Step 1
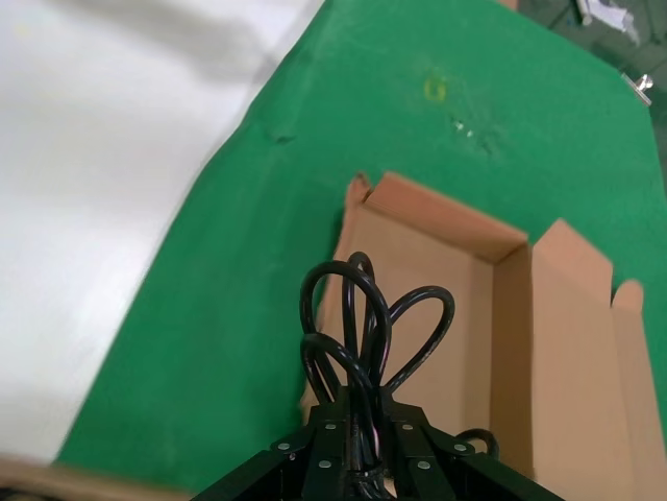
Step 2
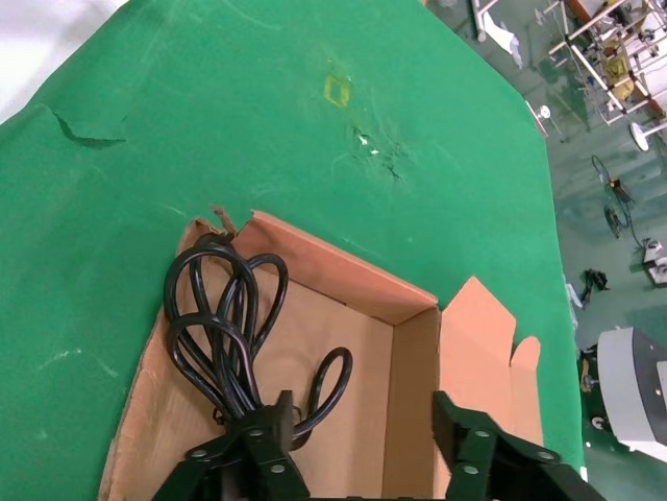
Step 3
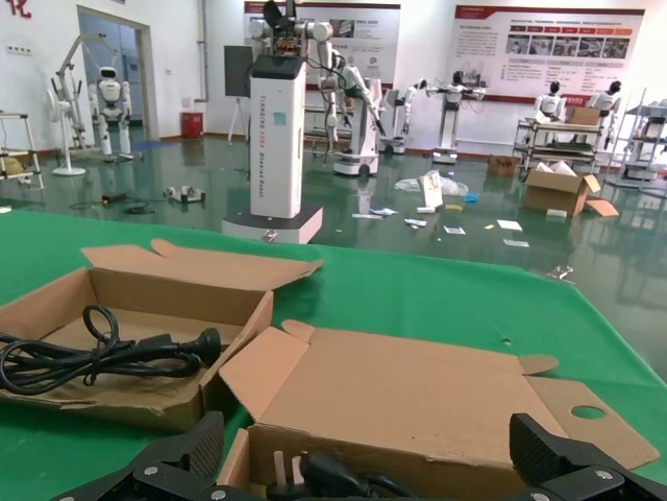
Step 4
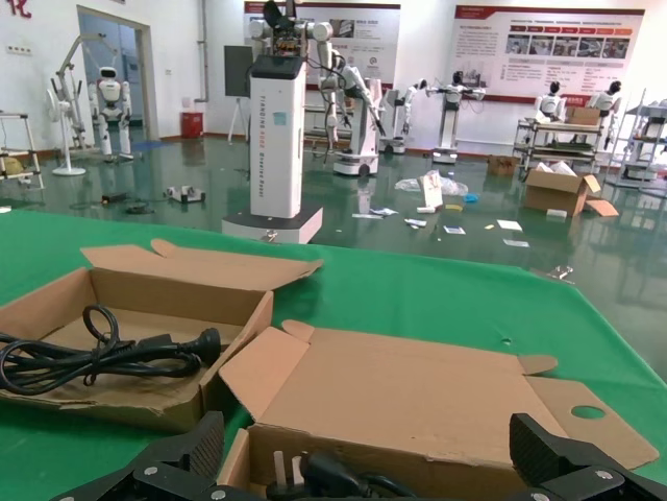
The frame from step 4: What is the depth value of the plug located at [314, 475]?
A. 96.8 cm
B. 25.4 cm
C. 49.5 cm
B
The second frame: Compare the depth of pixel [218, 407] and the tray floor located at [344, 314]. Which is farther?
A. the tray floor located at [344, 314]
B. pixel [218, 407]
A
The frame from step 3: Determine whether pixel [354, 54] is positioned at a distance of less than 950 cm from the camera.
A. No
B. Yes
B
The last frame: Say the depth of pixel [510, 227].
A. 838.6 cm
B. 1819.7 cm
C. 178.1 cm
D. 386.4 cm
D
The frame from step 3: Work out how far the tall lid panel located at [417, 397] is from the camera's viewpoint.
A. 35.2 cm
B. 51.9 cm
A
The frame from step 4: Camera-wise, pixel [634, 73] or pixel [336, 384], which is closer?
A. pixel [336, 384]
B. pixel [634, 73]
A
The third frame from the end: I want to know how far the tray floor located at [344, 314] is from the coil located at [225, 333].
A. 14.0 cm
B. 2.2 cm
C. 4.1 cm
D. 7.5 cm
A
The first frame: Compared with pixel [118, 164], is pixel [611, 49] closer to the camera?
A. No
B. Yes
A
